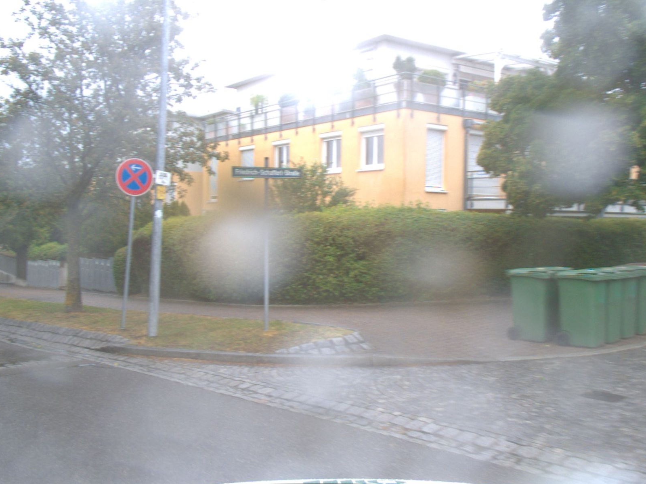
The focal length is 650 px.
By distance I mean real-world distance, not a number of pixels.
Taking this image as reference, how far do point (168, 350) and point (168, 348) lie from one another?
0.19ft

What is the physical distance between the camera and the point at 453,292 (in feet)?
51.1

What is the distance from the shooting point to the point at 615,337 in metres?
9.80

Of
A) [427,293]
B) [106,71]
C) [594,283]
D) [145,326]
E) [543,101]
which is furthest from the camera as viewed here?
[427,293]

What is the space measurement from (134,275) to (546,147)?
1539cm

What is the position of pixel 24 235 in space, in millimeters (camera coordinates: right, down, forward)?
(-9848, -213, 21500)

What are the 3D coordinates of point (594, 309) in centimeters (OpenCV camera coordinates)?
(389, 92, 936)

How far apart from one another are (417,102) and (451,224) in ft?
25.2

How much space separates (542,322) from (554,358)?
1.52 meters

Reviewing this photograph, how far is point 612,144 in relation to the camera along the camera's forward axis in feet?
37.1

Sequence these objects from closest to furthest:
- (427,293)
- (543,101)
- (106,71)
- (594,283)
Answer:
(594,283), (106,71), (543,101), (427,293)

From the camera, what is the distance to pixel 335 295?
52.5ft

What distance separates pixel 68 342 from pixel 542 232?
10.6 metres

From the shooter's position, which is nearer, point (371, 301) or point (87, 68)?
point (87, 68)

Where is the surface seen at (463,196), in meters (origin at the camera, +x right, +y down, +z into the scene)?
(4.91, -1.52, 22.78)

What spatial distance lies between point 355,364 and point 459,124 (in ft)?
52.5

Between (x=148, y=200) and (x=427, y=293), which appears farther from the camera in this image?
(x=427, y=293)

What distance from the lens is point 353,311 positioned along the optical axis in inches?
546

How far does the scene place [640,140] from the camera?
10.6m

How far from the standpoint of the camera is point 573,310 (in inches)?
376

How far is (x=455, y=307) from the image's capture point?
13848mm

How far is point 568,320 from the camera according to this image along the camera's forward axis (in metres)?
9.60
